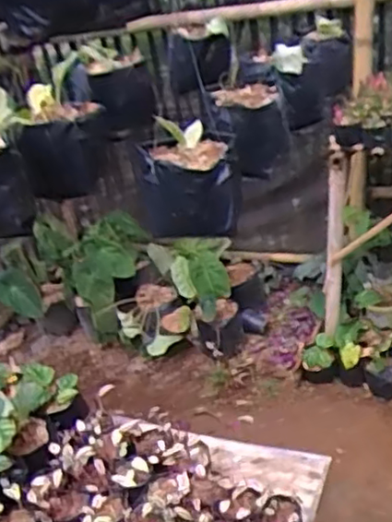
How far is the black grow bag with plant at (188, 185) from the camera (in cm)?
99.6
